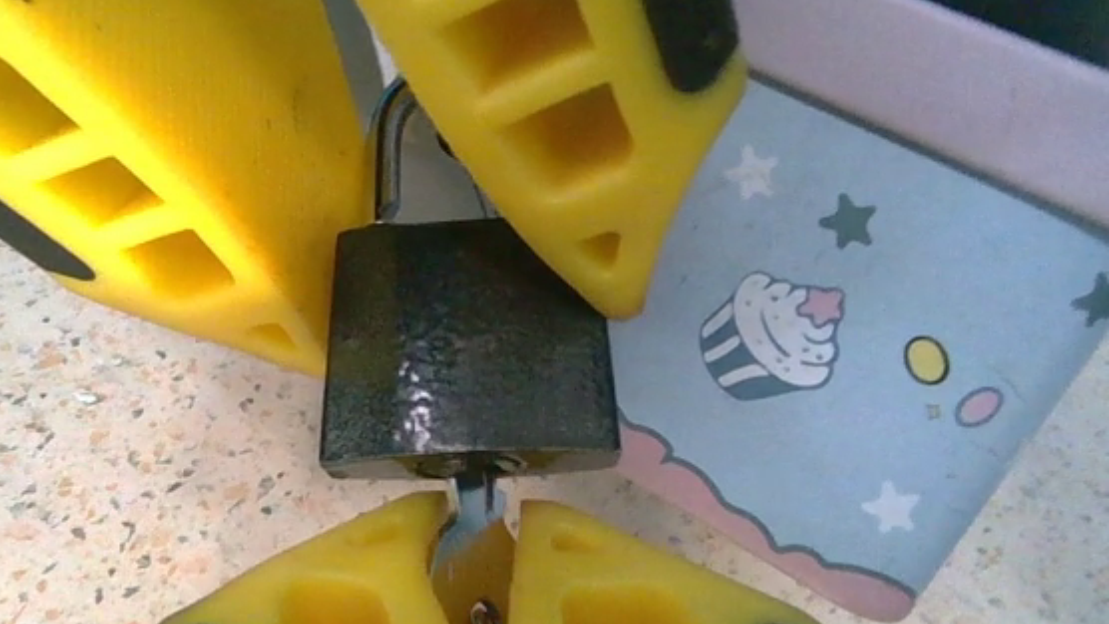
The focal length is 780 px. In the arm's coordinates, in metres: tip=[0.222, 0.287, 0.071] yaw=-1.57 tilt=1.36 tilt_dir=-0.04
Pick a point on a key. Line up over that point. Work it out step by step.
Key: pixel (471, 505)
Spot straight below the gripper: (485, 545)
Offset right in the image ≈ -0.003 m
Offset up in the image ≈ -0.001 m
Image right, in the arm's axes = (cos(yaw), sin(yaw)) = (cos(-1.57), sin(-1.57)) = (0.001, -1.000)
Image up, in the arm's axes = (-sin(yaw), cos(yaw)) = (1.000, 0.001)
Move = offset right · image right + offset up · image up = -0.003 · (0.001, -1.000) + (-0.001) · (1.000, 0.001) = (-0.001, 0.003) m
Target = tip + move = (0.222, 0.287) + (-0.001, 0.003) = (0.221, 0.290) m
Distance to move = √((-0.001)² + 0.003²) = 0.003 m
Lined up before moving (within 0.02 m)? 0.003 < 0.02, so yes
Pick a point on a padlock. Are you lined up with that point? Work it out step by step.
Padlock: pixel (467, 357)
Spot straight below the gripper: (485, 545)
Offset right in the image ≈ -0.006 m
Offset up in the image ≈ 0.008 m
Image right, in the arm's axes = (cos(yaw), sin(yaw)) = (cos(-1.57), sin(-1.57)) = (0.001, -1.000)
Image up, in the arm's axes = (-sin(yaw), cos(yaw)) = (1.000, 0.001)
Move = offset right · image right + offset up · image up = -0.006 · (0.001, -1.000) + 0.008 · (1.000, 0.001) = (0.008, 0.006) m
Target = tip + move = (0.222, 0.287) + (0.008, 0.006) = (0.230, 0.293) m
Distance to move = √(0.008² + 0.006²) = 0.010 m
Lined up (within 0.02 m)? 0.010 < 0.02, so yes
